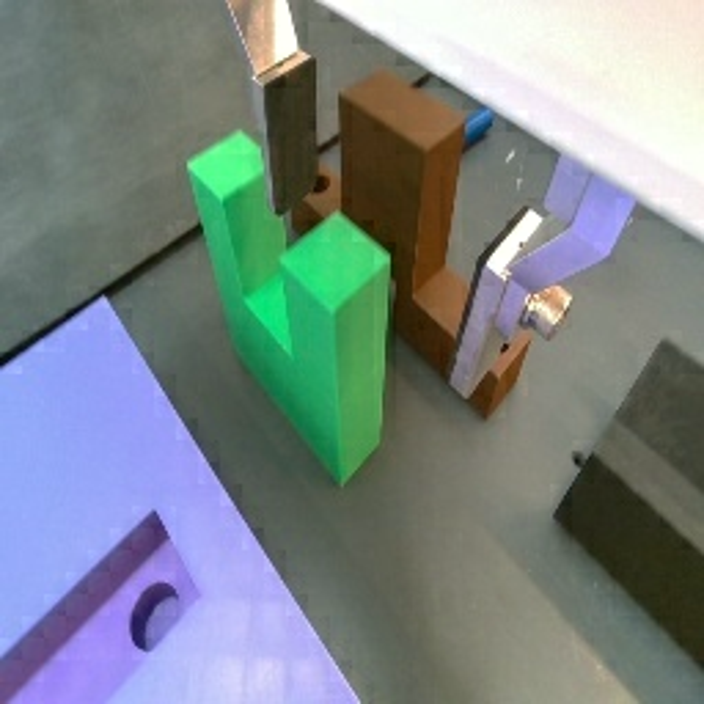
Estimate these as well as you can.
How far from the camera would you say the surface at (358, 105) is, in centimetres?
21.6 cm
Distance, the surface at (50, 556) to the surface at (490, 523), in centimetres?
19.0 cm
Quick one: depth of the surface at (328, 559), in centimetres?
20.8 cm
